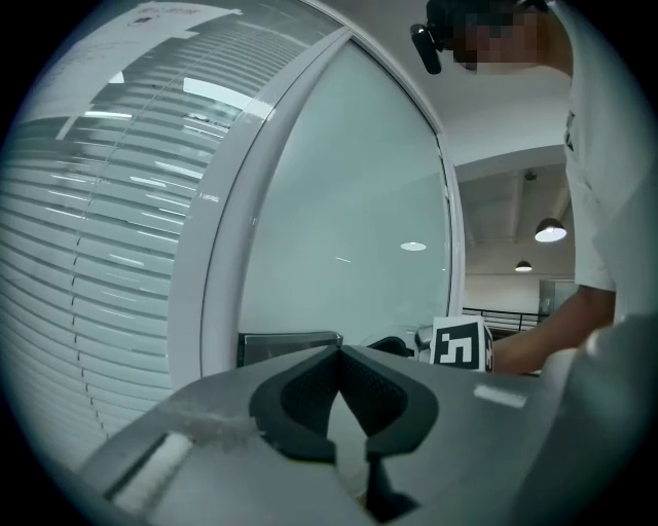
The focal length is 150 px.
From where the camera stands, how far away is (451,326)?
0.506ft

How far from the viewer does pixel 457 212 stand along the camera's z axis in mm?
754
